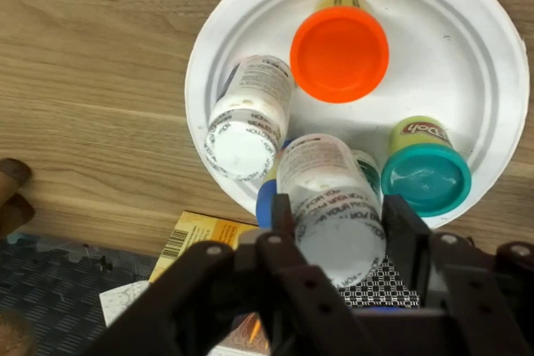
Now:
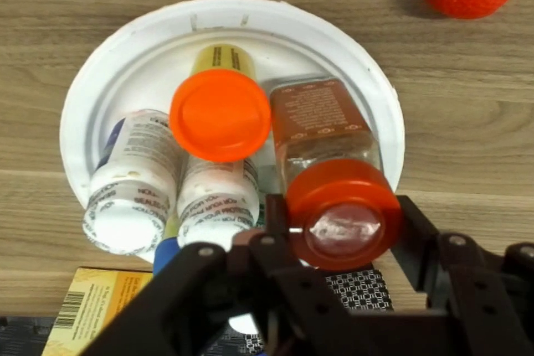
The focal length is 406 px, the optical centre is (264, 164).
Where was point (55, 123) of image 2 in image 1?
[181, 68]
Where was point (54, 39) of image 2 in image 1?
out of view
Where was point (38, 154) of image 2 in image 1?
[164, 98]
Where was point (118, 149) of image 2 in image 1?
[234, 85]
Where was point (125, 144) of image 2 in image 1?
[240, 80]
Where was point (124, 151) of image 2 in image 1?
[239, 85]
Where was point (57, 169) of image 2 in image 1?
[178, 113]
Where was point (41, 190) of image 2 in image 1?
[161, 133]
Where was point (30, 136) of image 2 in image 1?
[159, 80]
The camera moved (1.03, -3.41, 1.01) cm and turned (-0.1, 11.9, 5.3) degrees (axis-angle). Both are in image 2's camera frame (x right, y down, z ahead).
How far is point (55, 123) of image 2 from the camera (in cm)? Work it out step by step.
Same point in image 1: (181, 68)
Lens distortion: small
Corrected for the turn = (181, 68) rotated by (0.1, -11.9, -5.3) degrees = (78, 73)
Parallax in y = 73 - 123 = -50 px
Pixels from centre = 73 - 164 = -91 px
Depth = (focal length * move down - pixels from centre * move ahead) / parallax = (406 * (-3.41) - (-91) * 1.01) / (-50) = (-1384.46 - (-91.91)) / (-50) = -1292.55 / (-50) = 25.9 cm
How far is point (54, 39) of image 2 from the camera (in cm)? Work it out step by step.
Same point in image 1: out of view, so can't triangulate
Depth ≈ 23.1 cm
